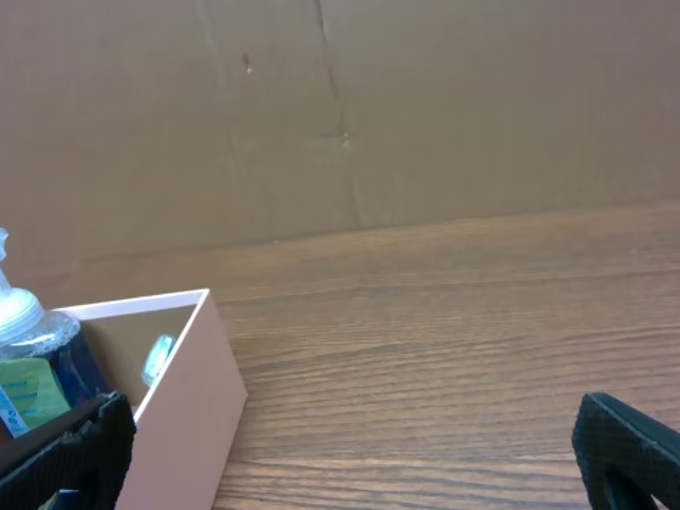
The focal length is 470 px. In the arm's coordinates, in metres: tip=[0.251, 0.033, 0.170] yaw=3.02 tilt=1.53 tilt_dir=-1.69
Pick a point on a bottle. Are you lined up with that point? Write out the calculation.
Bottle: pixel (0, 331)
Going straight down, the gripper lands: below the image
Offset right in the image: about -0.249 m
Offset up in the image: about 0.180 m
Image right, in the arm's axes = (cos(yaw), sin(yaw)) = (cos(3.02), sin(3.02)) = (-0.993, 0.121)
Image up, in the arm's axes = (-sin(yaw), cos(yaw)) = (-0.121, -0.993)
Move = offset right * image right + offset up * image up = -0.249 * (-0.993, 0.121) + 0.180 * (-0.121, -0.993) = (0.225, -0.209) m
New position = tip + move = (0.251, 0.033) + (0.225, -0.209) = (0.476, -0.176) m
Length of the move = sqrt(0.225^2 + (-0.209)^2) = 0.307 m
Lined up (within 0.02 m)? 0.307 >= 0.02, so no
